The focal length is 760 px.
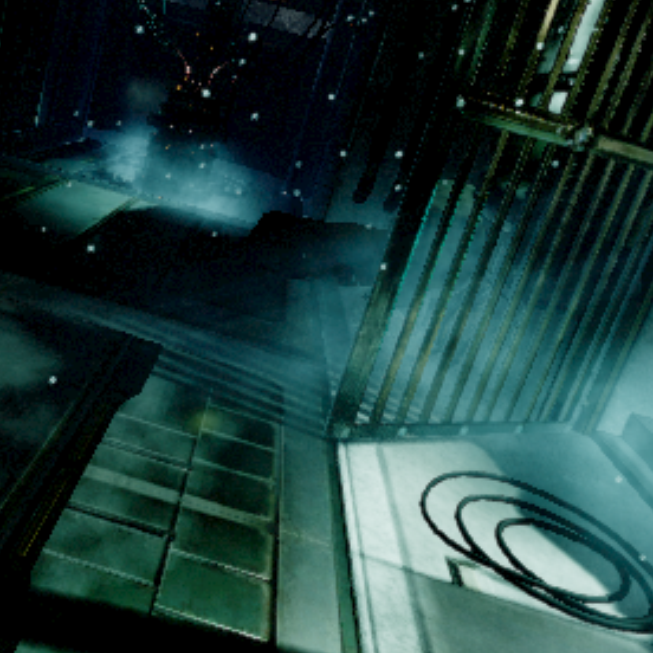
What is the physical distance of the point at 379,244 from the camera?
21.5 feet

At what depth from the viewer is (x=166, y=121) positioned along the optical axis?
8.31 m

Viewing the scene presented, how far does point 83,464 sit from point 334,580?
906mm

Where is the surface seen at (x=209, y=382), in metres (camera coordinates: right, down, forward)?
(-0.58, 0.25, 3.57)

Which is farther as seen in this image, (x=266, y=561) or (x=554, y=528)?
(x=554, y=528)

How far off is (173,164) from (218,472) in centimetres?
607

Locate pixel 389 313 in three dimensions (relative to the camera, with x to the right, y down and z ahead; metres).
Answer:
(0.23, -0.07, 3.25)

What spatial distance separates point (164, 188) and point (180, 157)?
0.39 meters

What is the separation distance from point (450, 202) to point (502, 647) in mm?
1626

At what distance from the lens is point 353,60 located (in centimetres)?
1051

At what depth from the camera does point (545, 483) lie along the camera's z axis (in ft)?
12.4

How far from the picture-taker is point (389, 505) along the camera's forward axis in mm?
3057

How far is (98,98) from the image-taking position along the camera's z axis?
1046 cm

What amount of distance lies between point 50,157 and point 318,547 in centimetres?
747

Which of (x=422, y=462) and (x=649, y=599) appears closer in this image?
(x=649, y=599)

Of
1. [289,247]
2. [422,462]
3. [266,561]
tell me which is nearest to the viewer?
[266,561]

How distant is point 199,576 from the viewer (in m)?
2.24

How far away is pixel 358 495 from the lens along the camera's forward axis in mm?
3042

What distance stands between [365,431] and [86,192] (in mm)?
4293

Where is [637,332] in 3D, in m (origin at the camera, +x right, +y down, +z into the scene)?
(1.59, 0.01, 4.45)

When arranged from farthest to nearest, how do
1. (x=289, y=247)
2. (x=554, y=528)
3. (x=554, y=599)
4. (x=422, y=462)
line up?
1. (x=289, y=247)
2. (x=422, y=462)
3. (x=554, y=528)
4. (x=554, y=599)

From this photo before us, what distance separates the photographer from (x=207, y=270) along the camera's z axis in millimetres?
5415

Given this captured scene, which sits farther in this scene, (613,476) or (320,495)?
(613,476)
